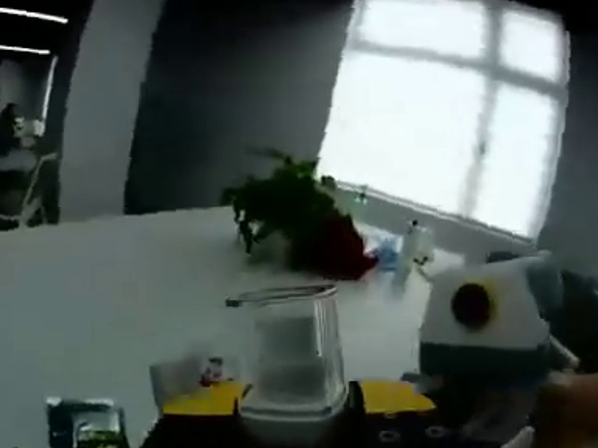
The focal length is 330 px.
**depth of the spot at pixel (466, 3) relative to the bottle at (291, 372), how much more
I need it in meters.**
1.814

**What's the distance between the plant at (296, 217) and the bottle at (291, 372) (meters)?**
0.920

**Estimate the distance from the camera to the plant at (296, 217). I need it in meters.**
1.008

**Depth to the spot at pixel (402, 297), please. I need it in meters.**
1.002

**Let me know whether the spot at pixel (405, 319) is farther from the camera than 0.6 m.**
yes

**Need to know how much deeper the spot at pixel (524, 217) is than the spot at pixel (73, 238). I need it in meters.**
1.084

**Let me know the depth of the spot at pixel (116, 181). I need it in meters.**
2.735

